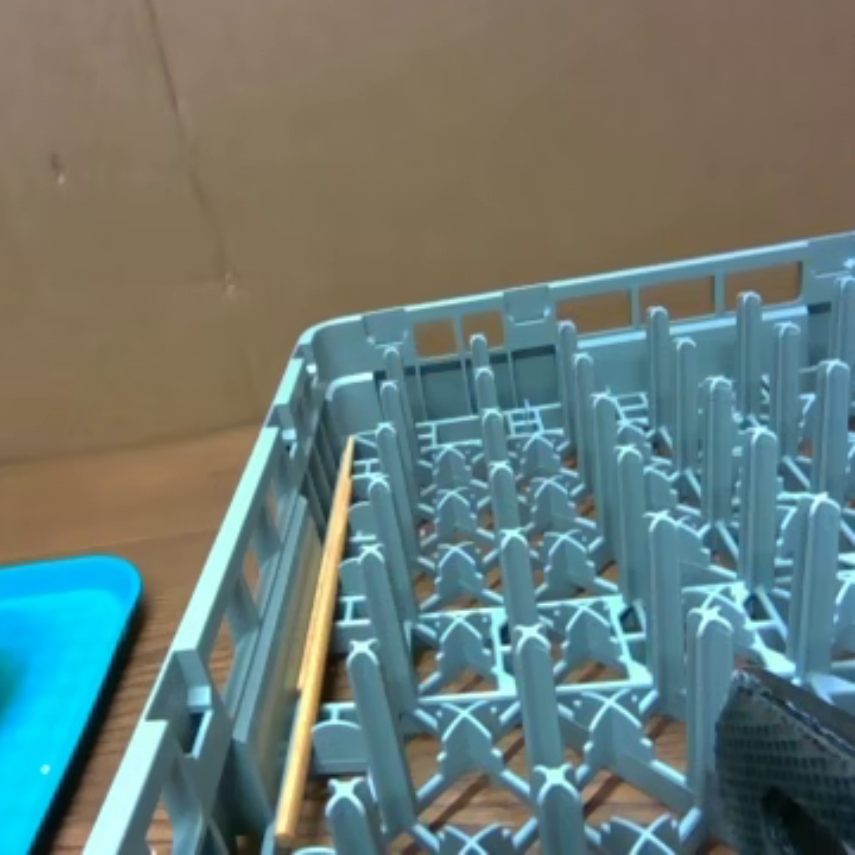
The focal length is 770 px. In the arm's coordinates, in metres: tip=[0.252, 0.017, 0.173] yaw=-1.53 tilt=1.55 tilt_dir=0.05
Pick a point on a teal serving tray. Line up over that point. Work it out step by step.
Teal serving tray: pixel (48, 642)
Spot straight below the gripper: below the image
Gap right in the image: about -0.209 m
Gap up in the image: about 0.259 m
Image right, in the arm's axes = (cos(yaw), sin(yaw)) = (cos(-1.53), sin(-1.53)) = (0.041, -0.999)
Image up, in the arm's axes = (-sin(yaw), cos(yaw)) = (0.999, 0.041)
Move = gap right * image right + gap up * image up = -0.209 * (0.041, -0.999) + 0.259 * (0.999, 0.041) = (0.250, 0.219) m
Target = tip + move = (0.252, 0.017) + (0.250, 0.219) = (0.502, 0.236) m
Length of the move = sqrt(0.250^2 + 0.219^2) = 0.332 m
Lined up before moving (within 0.02 m)? 0.332 >= 0.02, so no
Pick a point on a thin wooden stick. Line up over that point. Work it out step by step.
Thin wooden stick: pixel (319, 621)
Spot straight below the gripper: below the image
Gap right in the image: about -0.047 m
Gap up in the image: about 0.212 m
Image right, in the arm's axes = (cos(yaw), sin(yaw)) = (cos(-1.53), sin(-1.53)) = (0.041, -0.999)
Image up, in the arm's axes = (-sin(yaw), cos(yaw)) = (0.999, 0.041)
Move = gap right * image right + gap up * image up = -0.047 * (0.041, -0.999) + 0.212 * (0.999, 0.041) = (0.210, 0.056) m
Target = tip + move = (0.252, 0.017) + (0.210, 0.056) = (0.462, 0.073) m
Length of the move = sqrt(0.210^2 + 0.056^2) = 0.217 m
Lined up before moving (within 0.02 m)? 0.217 >= 0.02, so no
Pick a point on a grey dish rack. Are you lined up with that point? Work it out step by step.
Grey dish rack: pixel (663, 597)
Spot straight below the gripper: below the image
Gap right in the image: about 0.094 m
Gap up in the image: about 0.161 m
Image right, in the arm's axes = (cos(yaw), sin(yaw)) = (cos(-1.53), sin(-1.53)) = (0.041, -0.999)
Image up, in the arm's axes = (-sin(yaw), cos(yaw)) = (0.999, 0.041)
Move = gap right * image right + gap up * image up = 0.094 * (0.041, -0.999) + 0.161 * (0.999, 0.041) = (0.165, -0.087) m
Target = tip + move = (0.252, 0.017) + (0.165, -0.087) = (0.417, -0.070) m
Length of the move = sqrt(0.165^2 + (-0.087)^2) = 0.187 m
Lined up (within 0.02 m)? 0.187 >= 0.02, so no
